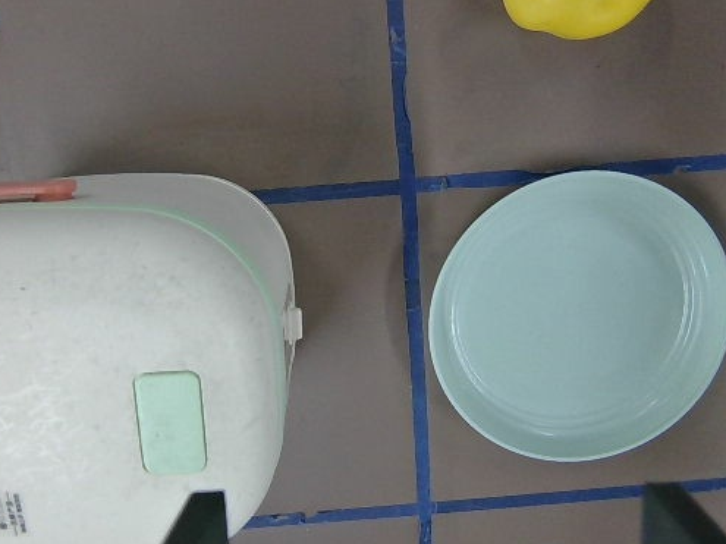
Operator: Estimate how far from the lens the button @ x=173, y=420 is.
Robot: 27.7 cm
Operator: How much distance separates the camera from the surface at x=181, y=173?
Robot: 43.1 cm
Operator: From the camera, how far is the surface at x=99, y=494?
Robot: 28.6 cm
